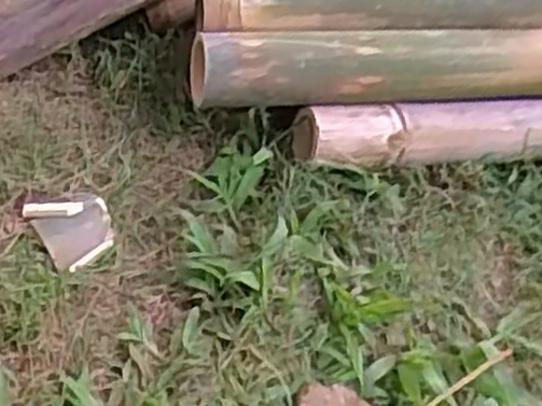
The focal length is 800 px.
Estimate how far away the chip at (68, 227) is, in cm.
73.4
